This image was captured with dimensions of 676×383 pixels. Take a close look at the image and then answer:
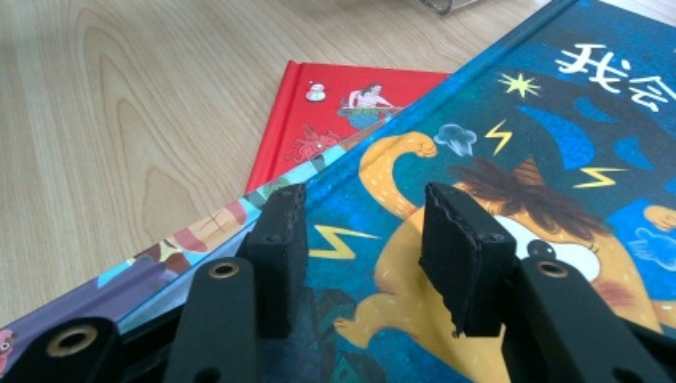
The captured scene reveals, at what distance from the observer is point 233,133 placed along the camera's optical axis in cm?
17.9

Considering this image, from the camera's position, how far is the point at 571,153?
0.131 m

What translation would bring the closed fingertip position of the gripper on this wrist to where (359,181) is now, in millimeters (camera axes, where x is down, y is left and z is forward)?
(-10, 1, 13)

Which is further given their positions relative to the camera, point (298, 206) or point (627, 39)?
point (627, 39)

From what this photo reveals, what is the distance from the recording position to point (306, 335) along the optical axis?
0.313 ft

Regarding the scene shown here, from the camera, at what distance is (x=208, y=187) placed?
6.29 inches

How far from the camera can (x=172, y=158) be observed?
170 millimetres

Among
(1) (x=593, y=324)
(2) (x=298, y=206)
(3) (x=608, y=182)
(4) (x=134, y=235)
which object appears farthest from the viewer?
(4) (x=134, y=235)

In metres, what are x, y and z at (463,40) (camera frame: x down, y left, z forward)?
(-0.097, -0.082, 0.223)

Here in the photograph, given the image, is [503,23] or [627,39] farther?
[503,23]

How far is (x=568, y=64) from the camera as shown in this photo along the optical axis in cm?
16.2

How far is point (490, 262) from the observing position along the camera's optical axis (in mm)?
68

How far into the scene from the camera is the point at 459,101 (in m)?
0.149

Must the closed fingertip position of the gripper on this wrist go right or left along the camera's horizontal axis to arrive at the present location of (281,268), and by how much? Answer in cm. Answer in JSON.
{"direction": "left", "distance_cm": 2.0}

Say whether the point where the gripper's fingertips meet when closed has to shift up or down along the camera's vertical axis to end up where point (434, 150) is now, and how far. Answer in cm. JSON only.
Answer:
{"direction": "up", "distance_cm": 2.2}

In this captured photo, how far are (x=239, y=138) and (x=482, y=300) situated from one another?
142 millimetres

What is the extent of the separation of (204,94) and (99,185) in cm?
7.3

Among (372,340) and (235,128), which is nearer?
(372,340)

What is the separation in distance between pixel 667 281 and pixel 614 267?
14mm

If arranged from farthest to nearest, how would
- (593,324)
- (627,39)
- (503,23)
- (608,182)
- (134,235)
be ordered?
(503,23) > (627,39) > (134,235) > (608,182) > (593,324)

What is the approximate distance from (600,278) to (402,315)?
6.2cm

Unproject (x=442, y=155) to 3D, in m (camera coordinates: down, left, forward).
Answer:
(-0.013, -0.040, 0.132)

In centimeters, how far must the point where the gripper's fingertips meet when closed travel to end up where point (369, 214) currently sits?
0.5

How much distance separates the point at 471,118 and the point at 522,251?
0.194ft

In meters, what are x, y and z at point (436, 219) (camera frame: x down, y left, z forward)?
(0.007, -0.024, 0.084)

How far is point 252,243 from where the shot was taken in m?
0.070

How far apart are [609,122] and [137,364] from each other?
0.177 meters
